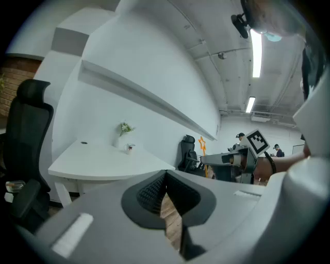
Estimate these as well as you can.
Judging from the image, how far is the spot at pixel column 98, row 147 from the spot at pixel column 231, row 101?
A) 3.18 metres
B) 4.77 metres
B
Check which of the spot at pixel column 166, row 147 and the cup at column 130, row 149 is farther from the camera.
A) the cup at column 130, row 149
B) the spot at pixel column 166, row 147
B
I'd like the distance from the camera to the spot at pixel column 231, row 101.
A) 1.37 metres
B) 6.32 metres
C) 2.94 metres
C
Depth comparison between the spot at pixel column 198, row 84 and the spot at pixel column 167, row 107: which is farther?
A) the spot at pixel column 198, row 84
B) the spot at pixel column 167, row 107
A
